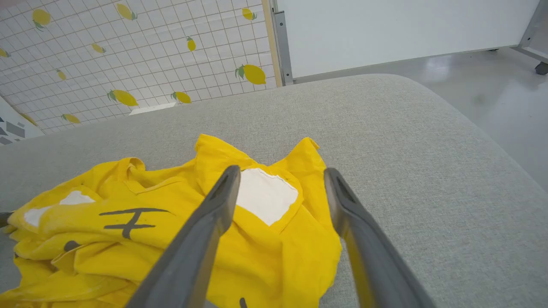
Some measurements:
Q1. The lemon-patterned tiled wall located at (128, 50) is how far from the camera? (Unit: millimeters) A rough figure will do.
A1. 774

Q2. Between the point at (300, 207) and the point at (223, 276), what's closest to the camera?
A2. point at (223, 276)

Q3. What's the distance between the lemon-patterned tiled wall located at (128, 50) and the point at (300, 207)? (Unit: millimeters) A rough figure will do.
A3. 928

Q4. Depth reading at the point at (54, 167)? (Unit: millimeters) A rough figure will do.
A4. 319

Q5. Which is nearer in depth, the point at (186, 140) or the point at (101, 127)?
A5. point at (186, 140)

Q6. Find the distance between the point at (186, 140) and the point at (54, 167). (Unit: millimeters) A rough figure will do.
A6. 223

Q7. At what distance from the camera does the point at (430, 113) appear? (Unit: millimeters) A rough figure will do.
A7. 267

